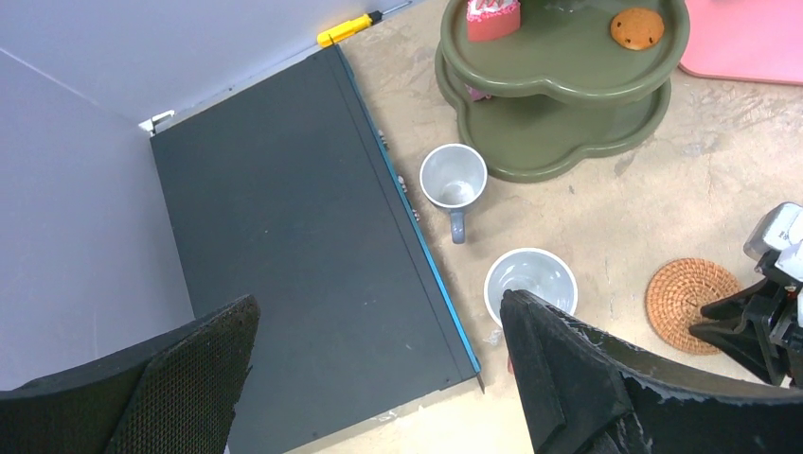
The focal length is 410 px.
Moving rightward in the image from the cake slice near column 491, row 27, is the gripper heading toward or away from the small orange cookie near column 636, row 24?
toward

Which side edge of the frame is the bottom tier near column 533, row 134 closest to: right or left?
right

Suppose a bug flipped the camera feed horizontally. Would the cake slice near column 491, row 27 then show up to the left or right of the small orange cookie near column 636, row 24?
right

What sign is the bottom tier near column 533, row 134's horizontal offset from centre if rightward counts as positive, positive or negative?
positive

